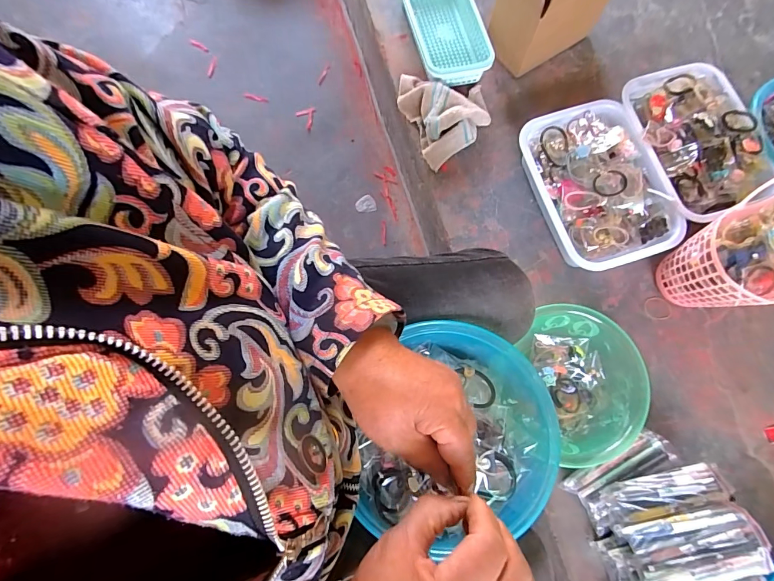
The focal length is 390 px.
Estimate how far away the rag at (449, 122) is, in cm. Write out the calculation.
Edges: (437, 81), (437, 171)
Actual size ≈ 17.0 cm
Size in the image = 171 - 81 = 90 px
Distance from the camera = focal length · actual size / size in the image = 390 · 17.0 / 90 = 73.7 cm
